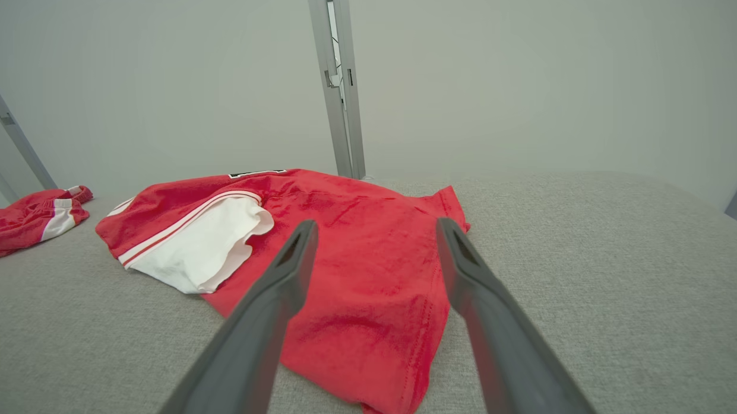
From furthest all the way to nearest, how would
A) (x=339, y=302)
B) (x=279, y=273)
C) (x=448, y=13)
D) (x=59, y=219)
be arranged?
(x=448, y=13) → (x=59, y=219) → (x=339, y=302) → (x=279, y=273)

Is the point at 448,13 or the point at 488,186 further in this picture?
the point at 448,13

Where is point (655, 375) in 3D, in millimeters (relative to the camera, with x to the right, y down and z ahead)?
(181, 106, 179)

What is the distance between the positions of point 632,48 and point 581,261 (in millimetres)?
572

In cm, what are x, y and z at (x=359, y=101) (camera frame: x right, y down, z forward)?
(-2.0, -24.6, 68.0)

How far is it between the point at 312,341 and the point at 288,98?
62.6cm

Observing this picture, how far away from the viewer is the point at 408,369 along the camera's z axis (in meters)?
0.184

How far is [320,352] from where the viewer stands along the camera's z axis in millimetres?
193

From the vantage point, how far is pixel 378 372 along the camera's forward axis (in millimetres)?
182

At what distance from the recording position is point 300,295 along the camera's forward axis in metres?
0.087

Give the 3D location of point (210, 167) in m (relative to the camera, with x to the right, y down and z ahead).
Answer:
(-0.445, -0.112, 0.819)

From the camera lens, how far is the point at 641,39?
21.60 inches

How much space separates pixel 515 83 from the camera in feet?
2.032

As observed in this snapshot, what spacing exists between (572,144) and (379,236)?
0.642m

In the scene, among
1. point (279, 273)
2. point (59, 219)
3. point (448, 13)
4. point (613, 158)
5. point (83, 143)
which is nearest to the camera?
point (279, 273)

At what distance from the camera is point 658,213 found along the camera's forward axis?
326 millimetres

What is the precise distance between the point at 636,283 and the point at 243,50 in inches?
30.39

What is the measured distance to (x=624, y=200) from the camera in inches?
13.93

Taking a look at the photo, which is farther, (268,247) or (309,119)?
(309,119)

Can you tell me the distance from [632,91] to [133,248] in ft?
2.950

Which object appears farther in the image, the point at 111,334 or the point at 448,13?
the point at 448,13

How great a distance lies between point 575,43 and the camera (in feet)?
1.864

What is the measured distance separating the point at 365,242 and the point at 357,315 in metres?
0.065
